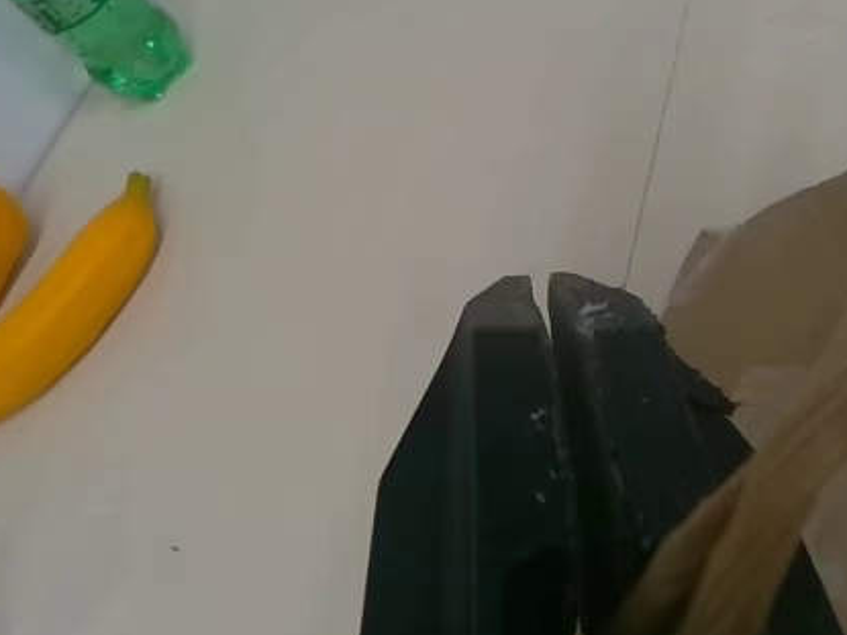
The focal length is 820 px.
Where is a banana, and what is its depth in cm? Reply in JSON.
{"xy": [15, 362], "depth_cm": 39.0}
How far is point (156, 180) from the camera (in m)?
0.467
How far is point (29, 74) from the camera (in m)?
0.519
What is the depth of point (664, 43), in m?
0.374
